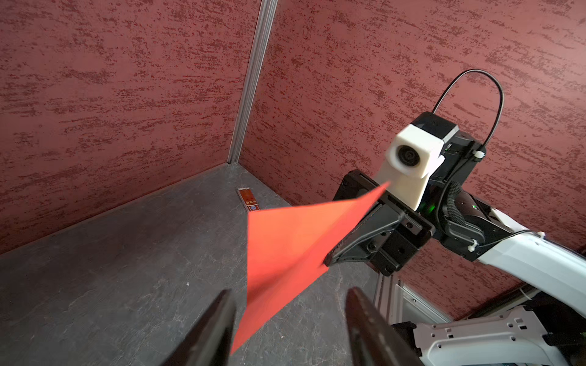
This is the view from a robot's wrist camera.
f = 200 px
Relative to the camera, the square paper near <285, 241> sits at a depth of 0.099 m.
The small red-brown card near <248, 199> has a depth from the camera of 0.754 m.
In the depth comparison of the spot at <479, 78> and the spot at <255, 152>, the closer one is the spot at <479, 78>.
Looking through the camera, the spot at <153, 127> is about 0.549 m away.
For the spot at <289, 117> versus the spot at <162, 337>, closer to the camera is the spot at <162, 337>.
The direct distance between the square paper near <285, 241> and the small red-brown card near <248, 199> works out to 0.673 m.
Taking depth into account, the spot at <479, 78> and the spot at <289, 117> are 0.520 m apart.
The Euclidean distance from the spot at <153, 127> to the spot at <255, 152> measures 0.391 m.
